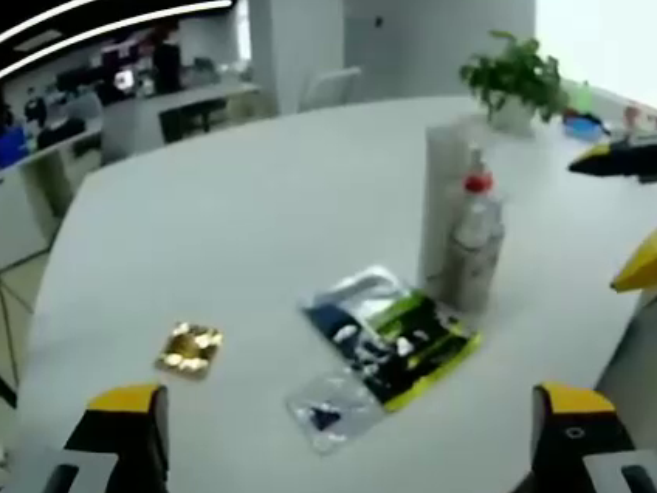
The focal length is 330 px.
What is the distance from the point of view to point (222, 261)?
433mm

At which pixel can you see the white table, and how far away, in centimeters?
[236,211], 54.9 centimeters

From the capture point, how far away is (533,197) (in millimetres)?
534

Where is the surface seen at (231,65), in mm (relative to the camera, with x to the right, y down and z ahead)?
(-1433, -2573, 4091)

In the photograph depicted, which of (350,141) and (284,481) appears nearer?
(284,481)

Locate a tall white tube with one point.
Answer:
(442,214)

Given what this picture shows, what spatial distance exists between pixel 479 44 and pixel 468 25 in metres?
0.200

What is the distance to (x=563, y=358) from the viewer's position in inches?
9.98

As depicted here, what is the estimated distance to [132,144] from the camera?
1.679 meters

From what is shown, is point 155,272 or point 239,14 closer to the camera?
point 155,272

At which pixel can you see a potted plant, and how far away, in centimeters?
[518,79], 79.8 centimeters

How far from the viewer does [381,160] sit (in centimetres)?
70.7

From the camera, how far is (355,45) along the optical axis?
3.294 metres

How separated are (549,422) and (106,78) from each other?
545.7 centimetres

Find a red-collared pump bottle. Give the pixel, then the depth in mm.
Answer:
[474,239], 279 mm

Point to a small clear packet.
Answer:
(332, 410)

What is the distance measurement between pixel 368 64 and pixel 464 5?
1.398 metres

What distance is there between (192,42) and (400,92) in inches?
131.51

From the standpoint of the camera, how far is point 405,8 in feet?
8.333

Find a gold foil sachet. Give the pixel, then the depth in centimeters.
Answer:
(189, 348), 31.1 centimeters

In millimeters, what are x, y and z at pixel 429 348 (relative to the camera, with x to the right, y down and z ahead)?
(95, 97, 291)

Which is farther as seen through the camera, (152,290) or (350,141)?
(350,141)

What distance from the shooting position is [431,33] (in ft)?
8.065
